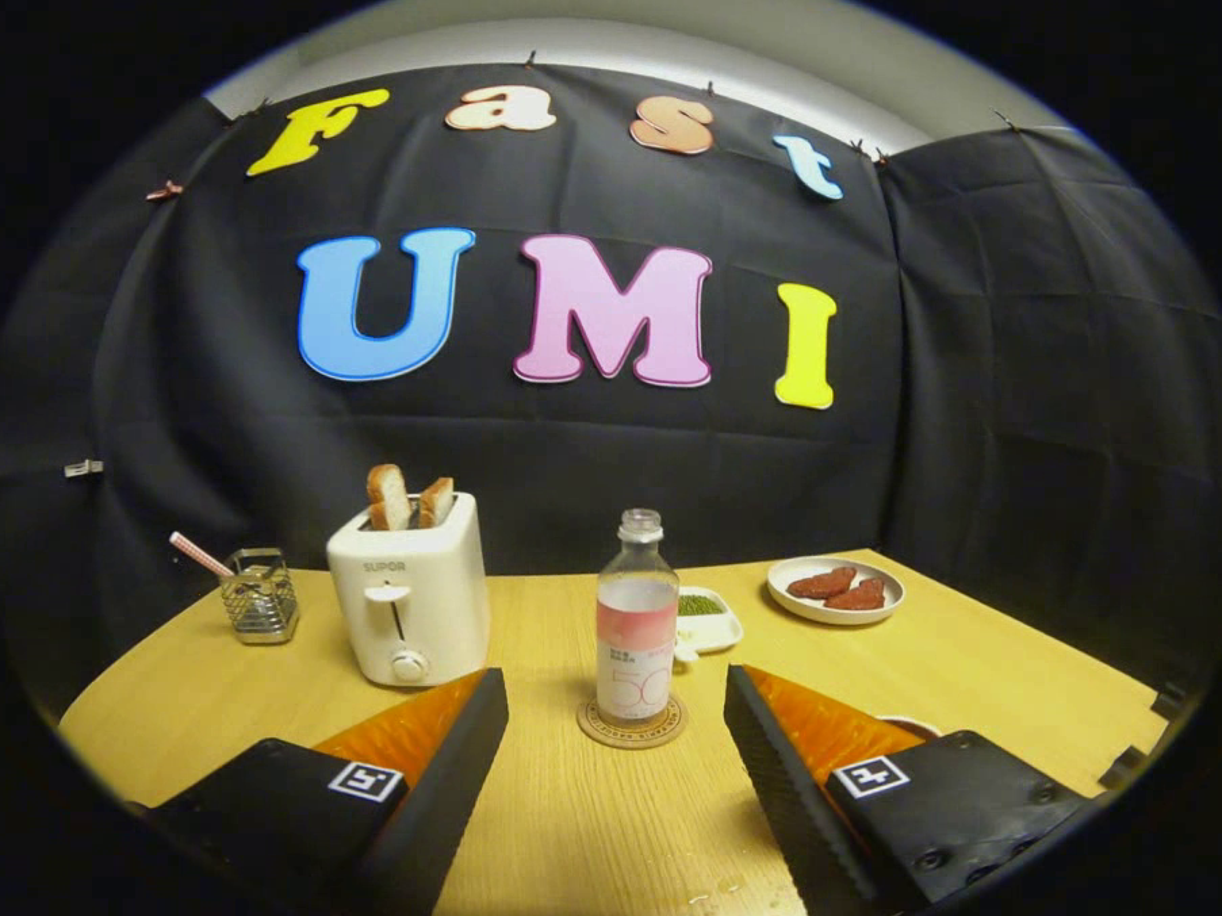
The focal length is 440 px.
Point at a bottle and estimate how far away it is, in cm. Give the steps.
Pixel: (639, 582)
Edges: (597, 615), (676, 619)
Span in the image = sqrt((676 - 597)**2 + (619 - 615)**2) = 79 px
True span ~ 5.4 cm
Depth = focal length * true span / span in the image = 440 * 5.4 / 79 = 30.1 cm
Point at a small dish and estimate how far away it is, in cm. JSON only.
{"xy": [711, 633], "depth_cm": 46.4}
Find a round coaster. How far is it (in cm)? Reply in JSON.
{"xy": [632, 738], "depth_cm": 30.1}
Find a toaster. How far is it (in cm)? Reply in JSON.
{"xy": [410, 573], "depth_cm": 31.4}
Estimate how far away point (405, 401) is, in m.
0.62
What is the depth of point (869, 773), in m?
0.06
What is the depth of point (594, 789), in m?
0.24
